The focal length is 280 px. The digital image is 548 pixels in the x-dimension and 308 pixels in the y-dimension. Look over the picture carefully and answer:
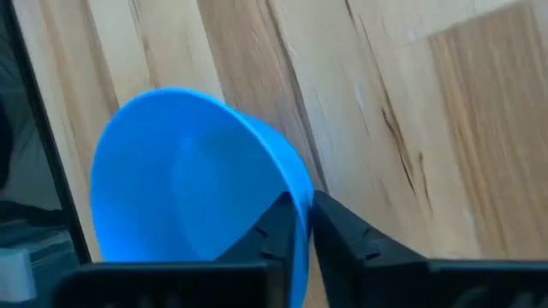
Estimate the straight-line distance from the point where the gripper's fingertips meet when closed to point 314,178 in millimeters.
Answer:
34

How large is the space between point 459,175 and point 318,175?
0.060 m

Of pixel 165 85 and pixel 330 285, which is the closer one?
pixel 330 285

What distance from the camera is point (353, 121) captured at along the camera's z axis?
12.8cm

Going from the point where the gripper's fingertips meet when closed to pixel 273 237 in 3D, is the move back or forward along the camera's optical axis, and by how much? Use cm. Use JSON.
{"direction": "back", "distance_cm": 4.0}

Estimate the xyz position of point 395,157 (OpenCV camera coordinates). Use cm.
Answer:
(5.0, 0.1, 12.2)

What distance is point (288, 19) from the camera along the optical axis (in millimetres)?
135

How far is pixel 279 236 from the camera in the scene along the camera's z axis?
0.230 feet

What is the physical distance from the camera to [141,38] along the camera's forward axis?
0.182 m

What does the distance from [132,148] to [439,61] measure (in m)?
0.150

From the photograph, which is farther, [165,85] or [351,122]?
[165,85]

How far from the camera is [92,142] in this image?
0.743 ft

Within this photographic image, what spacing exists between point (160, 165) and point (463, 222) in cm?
15.7

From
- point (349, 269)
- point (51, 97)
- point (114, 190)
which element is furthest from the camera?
point (51, 97)

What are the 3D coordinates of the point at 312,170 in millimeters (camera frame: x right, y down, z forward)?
(16, 7, 141)

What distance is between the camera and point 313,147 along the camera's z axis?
139 millimetres

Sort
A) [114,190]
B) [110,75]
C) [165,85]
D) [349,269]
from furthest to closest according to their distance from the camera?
[110,75]
[165,85]
[114,190]
[349,269]

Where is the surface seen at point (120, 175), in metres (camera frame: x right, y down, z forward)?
(-0.088, 0.011, 0.155)

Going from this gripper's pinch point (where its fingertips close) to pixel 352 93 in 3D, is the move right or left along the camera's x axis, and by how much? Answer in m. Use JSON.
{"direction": "right", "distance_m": 0.022}

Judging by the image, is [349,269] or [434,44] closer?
[349,269]

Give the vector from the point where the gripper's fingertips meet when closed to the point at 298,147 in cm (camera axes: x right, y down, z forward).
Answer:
(-0.1, -2.3, 3.4)

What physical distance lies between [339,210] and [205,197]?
104 millimetres

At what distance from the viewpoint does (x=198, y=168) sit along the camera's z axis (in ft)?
0.551

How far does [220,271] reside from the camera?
3.6 centimetres

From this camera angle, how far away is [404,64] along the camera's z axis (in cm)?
11.5

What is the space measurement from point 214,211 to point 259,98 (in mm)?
72
